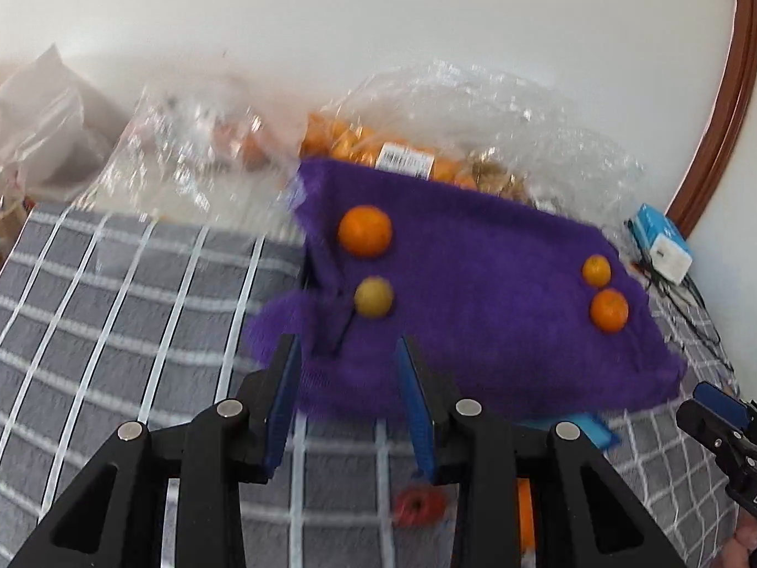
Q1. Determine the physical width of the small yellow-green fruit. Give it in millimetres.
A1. 25 mm.

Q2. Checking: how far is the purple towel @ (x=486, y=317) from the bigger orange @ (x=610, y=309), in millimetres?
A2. 131 mm.

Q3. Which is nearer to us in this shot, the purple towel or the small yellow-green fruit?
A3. The small yellow-green fruit.

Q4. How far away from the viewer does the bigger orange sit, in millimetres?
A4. 232 mm.

